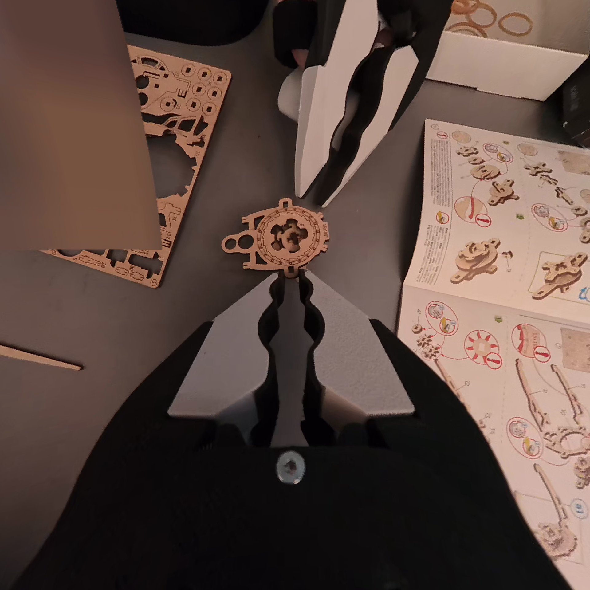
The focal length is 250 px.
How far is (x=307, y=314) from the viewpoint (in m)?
0.107

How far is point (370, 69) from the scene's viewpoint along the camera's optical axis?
0.150 metres

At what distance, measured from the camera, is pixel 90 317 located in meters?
0.170

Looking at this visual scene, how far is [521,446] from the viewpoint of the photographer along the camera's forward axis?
15.1 cm

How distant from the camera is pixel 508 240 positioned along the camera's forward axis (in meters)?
0.164

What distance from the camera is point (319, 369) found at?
7.6 cm

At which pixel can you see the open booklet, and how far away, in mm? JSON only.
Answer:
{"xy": [498, 287], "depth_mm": 167}

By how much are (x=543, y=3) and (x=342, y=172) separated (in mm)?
288

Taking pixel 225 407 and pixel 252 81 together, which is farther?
pixel 252 81

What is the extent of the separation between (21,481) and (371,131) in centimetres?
30.4

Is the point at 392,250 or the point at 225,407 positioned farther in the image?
the point at 392,250

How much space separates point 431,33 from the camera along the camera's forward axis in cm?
14.9

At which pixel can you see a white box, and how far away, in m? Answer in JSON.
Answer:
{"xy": [498, 60], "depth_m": 0.191}

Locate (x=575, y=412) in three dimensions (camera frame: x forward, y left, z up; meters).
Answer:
(0.155, -0.176, -0.074)

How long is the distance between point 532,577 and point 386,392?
37mm

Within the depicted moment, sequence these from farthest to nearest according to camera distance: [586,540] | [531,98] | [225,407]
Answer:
1. [531,98]
2. [586,540]
3. [225,407]

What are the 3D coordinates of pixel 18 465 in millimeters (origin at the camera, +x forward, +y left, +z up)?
(150, 167, -103)

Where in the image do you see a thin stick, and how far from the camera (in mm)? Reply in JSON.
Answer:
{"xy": [41, 357], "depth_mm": 161}

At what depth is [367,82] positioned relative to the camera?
0.154m

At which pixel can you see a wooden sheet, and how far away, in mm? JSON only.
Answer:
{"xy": [178, 127], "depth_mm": 179}

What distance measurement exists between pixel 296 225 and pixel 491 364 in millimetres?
156
